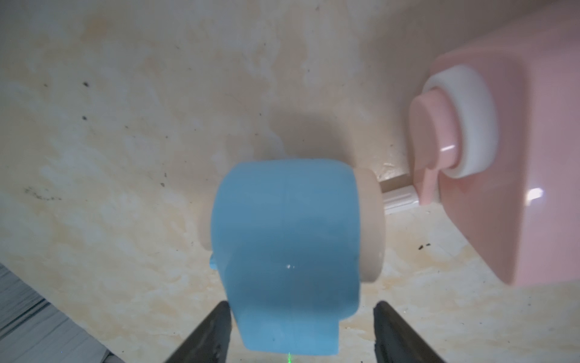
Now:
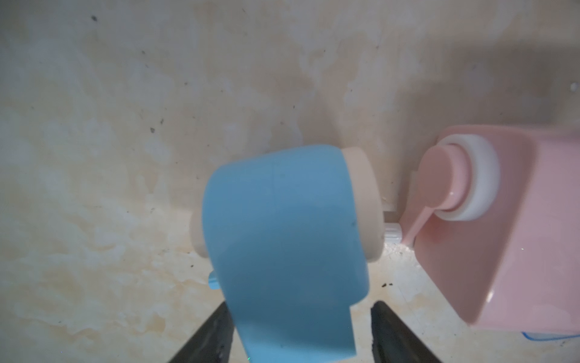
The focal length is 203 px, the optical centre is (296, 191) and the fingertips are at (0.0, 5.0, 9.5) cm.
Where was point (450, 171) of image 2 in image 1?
[433, 128]
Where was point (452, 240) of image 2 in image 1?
[471, 193]
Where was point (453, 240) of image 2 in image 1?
[472, 193]
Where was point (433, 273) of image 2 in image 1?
[464, 230]
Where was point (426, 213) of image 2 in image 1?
[430, 174]
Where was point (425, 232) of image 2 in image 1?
[445, 184]
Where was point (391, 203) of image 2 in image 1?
[399, 166]
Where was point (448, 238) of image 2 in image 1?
[469, 190]
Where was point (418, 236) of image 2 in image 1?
[441, 188]
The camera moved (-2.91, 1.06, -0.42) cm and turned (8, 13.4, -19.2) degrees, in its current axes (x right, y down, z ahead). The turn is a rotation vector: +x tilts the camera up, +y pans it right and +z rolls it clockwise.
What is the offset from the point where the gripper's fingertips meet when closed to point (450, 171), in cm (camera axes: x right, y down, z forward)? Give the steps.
Match in image 1: (433, 128)
Lens distortion: small
Without the rotation = (433, 128) rotated by (-8, -13.4, 19.2) degrees = (378, 197)
Shift in x = 378 − 450 = -72 px
Pixels from centre = 378 − 296 = 82 px
Depth = (focal length × move right − pixels from centre × move ahead) ÷ shift = (203 × (-2.91) − 82 × (-0.42)) ÷ (-72) = (-590.73 − (-34.44)) ÷ (-72) = -556.29 ÷ (-72) = 7.7 cm
Right of the camera = (x − centre x) × depth ÷ focal length = (450 − 296) × 7.7 ÷ 203 = 5.8 cm
Down from the camera = (y − centre y) × depth ÷ focal length = (171 − 191) × 7.7 ÷ 203 = -0.8 cm
Offset = (right, down, depth) − fingertips = (5.8, -0.8, 7.7) − (0.0, 5.0, 9.5) = (5.8, -5.8, -1.8) cm
Between the fingers? no
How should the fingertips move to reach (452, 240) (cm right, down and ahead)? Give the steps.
Match in image 1: (471, 193)
Lens distortion: small
Without the rotation = (471, 193) rotated by (-8, -13.4, 19.2) degrees = (392, 262)
Shift in x = 392 − 452 = -60 px
Pixels from centre = 392 − 296 = 96 px
Depth = (focal length × move right − pixels from centre × move ahead) ÷ shift = (203 × (-2.91) − 96 × (-0.42)) ÷ (-60) = (-590.73 − (-40.32)) ÷ (-60) = -550.41 ÷ (-60) = 9.2 cm
Right of the camera ≈ 7.0 cm
Down from the camera ≈ 2.0 cm
Offset = (right, down, depth) − fingertips = (7.0, 2.0, 9.2) − (0.0, 5.0, 9.5) = (7.0, -3.0, -0.3) cm
Between the fingers? no
